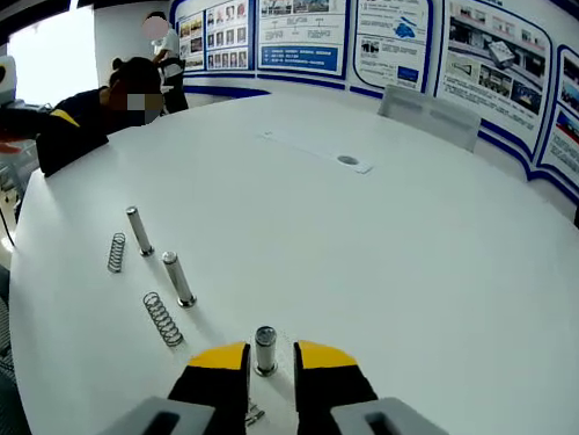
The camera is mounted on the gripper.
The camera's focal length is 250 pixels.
From where the picture was taken, the spot at (221, 33) is about 103.5 inches away.
When the spot at (125, 283) and the spot at (367, 115) are compared by camera distance, the farther is the spot at (367, 115).
The estimated distance from the spot at (231, 38) to the spot at (125, 283) is 137.6 inches.
The camera sees the spot at (231, 38) at a depth of 101.8 inches.
Checking the spot at (212, 156) against the spot at (447, 149), the one with less depth is the spot at (212, 156).
The spot at (378, 168) appears at a camera distance of 17.6 inches.
Between the spot at (221, 33) and the spot at (378, 168), the distance is 137.8 inches.
